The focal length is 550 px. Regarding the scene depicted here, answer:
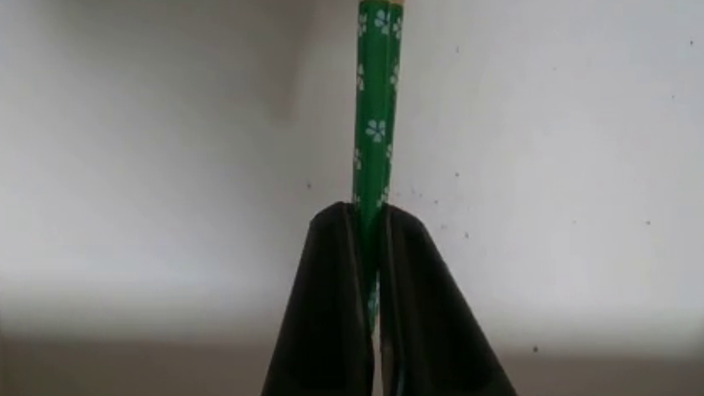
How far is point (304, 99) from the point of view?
180mm

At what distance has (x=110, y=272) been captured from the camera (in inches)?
7.51

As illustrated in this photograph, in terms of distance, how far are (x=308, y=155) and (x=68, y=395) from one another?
0.134 m

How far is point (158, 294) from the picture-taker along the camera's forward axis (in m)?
0.197

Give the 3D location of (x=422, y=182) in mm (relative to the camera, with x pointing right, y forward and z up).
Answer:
(24, 197, 5)

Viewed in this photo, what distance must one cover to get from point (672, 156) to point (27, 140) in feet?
0.740

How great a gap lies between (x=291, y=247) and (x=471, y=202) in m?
0.067

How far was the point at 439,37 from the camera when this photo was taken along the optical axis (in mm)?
177

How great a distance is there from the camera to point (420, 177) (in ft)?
0.643

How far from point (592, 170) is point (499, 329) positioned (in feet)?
0.239

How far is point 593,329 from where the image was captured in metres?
0.238

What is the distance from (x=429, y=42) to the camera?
0.581 feet

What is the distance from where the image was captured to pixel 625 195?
215 millimetres

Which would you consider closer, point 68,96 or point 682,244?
point 68,96

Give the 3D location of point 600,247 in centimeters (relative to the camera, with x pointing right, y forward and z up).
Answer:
(9.8, 22.2, -2.0)

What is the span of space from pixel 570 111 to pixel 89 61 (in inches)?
6.24

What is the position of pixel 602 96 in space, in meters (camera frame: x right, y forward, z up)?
(0.086, 0.197, 0.035)

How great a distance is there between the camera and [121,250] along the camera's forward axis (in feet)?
0.620

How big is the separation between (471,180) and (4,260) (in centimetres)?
16.5
